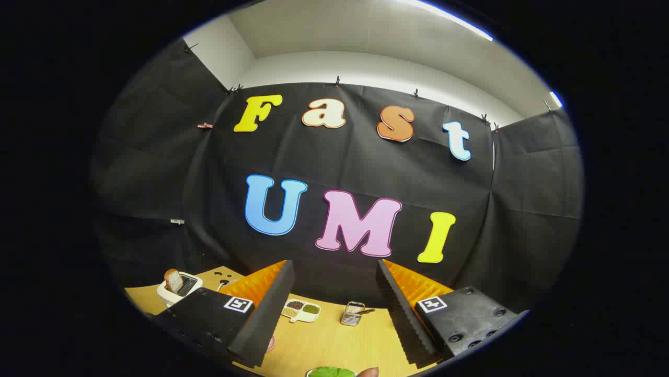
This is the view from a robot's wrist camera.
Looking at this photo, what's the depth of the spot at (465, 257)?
~66.8cm
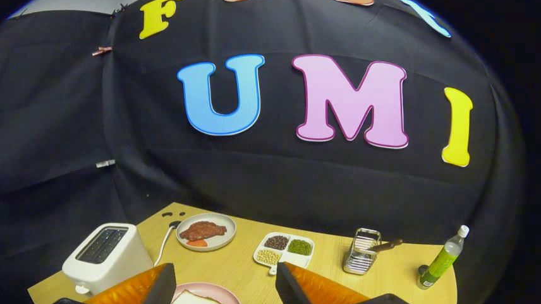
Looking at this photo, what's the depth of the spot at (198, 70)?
~67.0cm
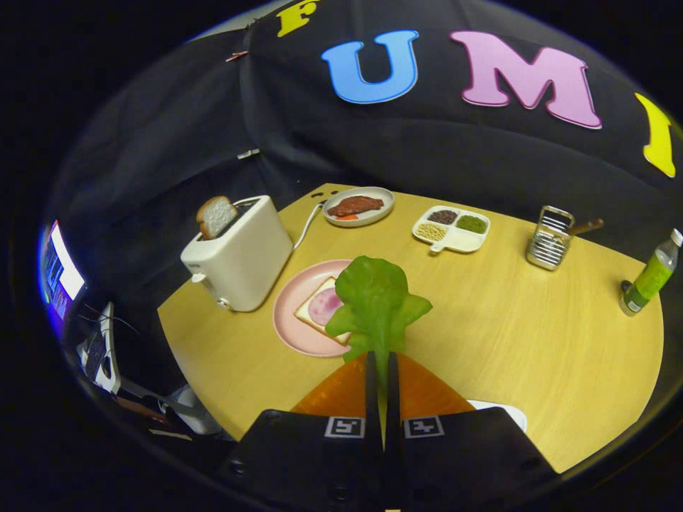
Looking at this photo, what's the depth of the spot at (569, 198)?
~35.0cm
